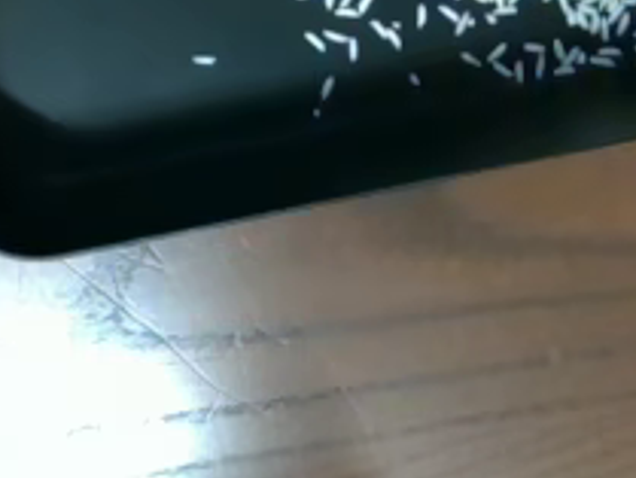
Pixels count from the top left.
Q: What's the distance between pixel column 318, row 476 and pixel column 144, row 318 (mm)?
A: roughly 75 mm
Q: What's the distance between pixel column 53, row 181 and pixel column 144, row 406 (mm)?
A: roughly 75 mm
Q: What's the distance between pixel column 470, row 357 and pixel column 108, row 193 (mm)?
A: roughly 120 mm
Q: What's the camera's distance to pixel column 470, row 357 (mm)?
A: 306 mm or so.
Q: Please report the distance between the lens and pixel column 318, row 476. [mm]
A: It's 312 mm away.
